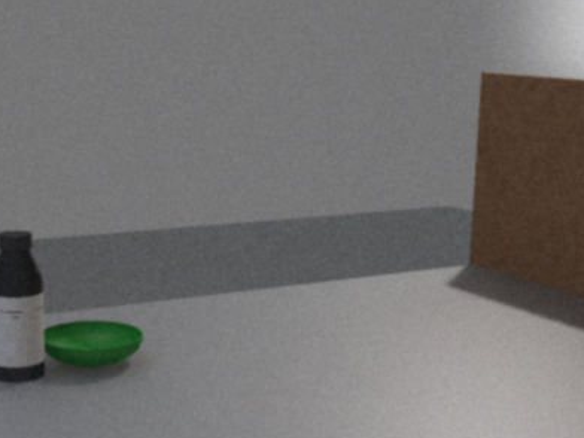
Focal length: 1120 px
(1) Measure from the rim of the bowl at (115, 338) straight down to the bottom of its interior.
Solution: 25 mm
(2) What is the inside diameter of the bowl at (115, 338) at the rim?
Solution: 99 mm
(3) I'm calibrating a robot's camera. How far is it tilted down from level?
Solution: 10 degrees
